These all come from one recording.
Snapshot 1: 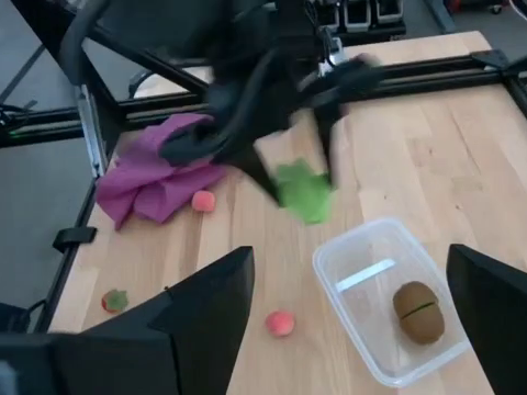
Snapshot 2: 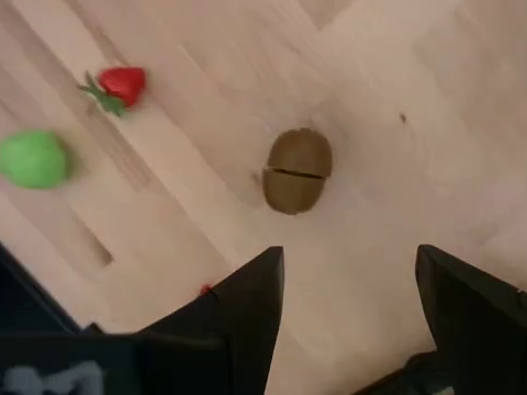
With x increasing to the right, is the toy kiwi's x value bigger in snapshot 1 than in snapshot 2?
Yes
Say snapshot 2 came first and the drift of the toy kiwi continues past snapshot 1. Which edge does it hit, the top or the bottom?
The bottom
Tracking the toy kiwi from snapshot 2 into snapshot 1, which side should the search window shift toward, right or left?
Right
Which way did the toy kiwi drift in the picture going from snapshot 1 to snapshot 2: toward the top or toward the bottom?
Toward the top
